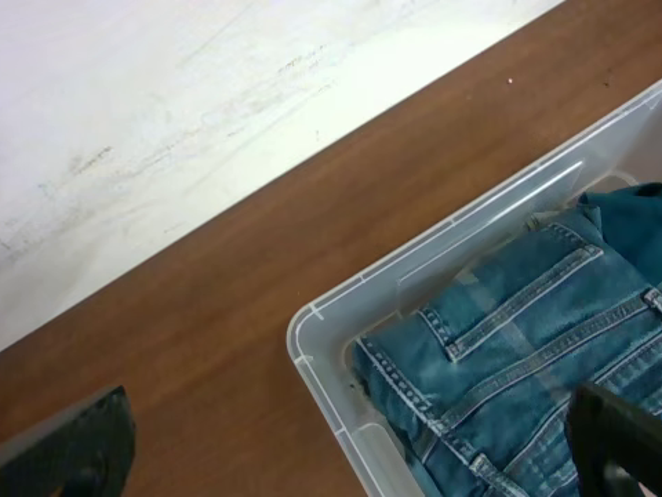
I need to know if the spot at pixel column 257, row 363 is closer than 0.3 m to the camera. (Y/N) N.
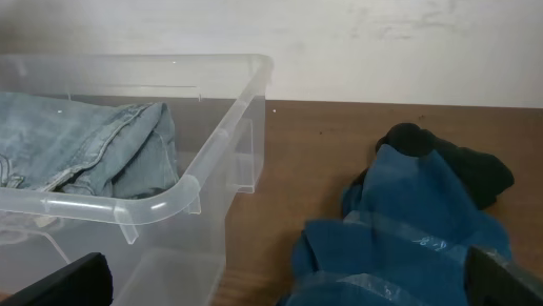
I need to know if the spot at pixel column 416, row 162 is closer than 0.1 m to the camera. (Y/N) N.
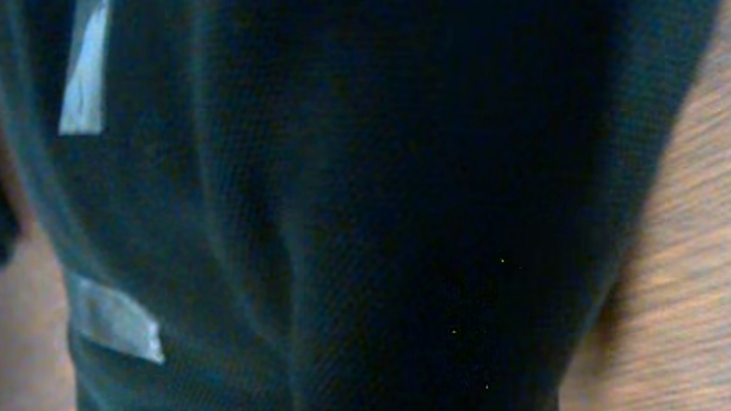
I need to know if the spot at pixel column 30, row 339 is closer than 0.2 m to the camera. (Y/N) N.
